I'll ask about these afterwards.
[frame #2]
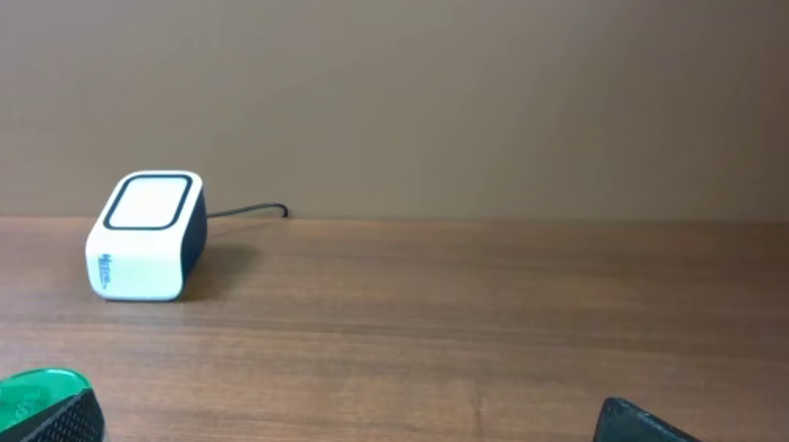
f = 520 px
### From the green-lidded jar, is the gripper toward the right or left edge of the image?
right

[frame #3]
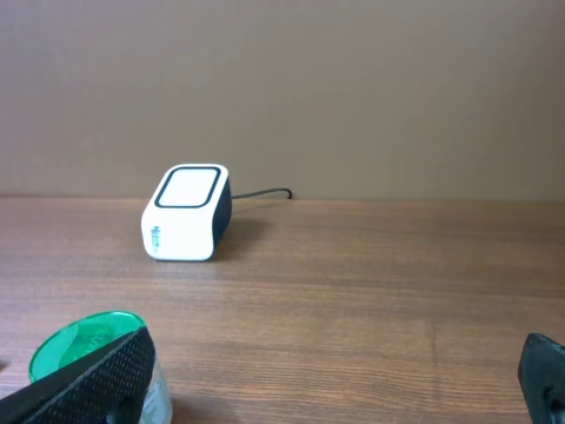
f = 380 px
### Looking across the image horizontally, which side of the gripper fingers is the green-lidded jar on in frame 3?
left

